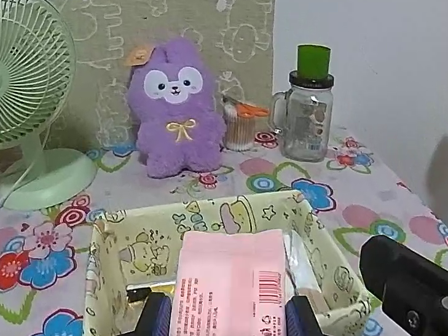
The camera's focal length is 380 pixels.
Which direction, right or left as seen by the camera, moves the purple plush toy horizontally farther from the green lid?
left
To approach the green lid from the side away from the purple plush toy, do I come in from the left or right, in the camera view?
right
